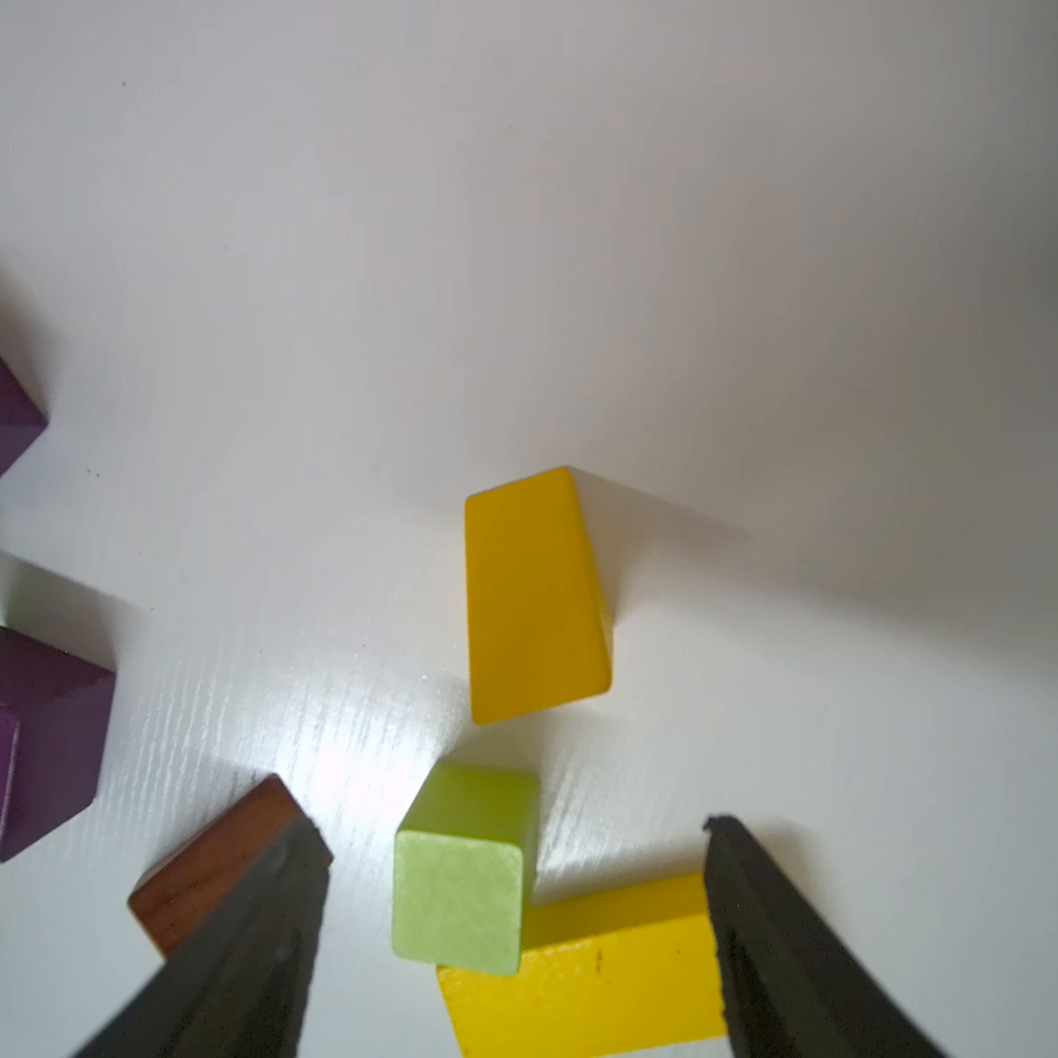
The true width of the green cube at pixel (470, 824) is 3.1 cm.
The real-world width of the yellow bar at pixel (540, 626) is close to 3.0 cm.
Tip to tip, the yellow bar at pixel (540, 626) measures about 5.4 cm.
From the viewpoint of this photo, the green cube at pixel (470, 824) is 13.5 cm away.
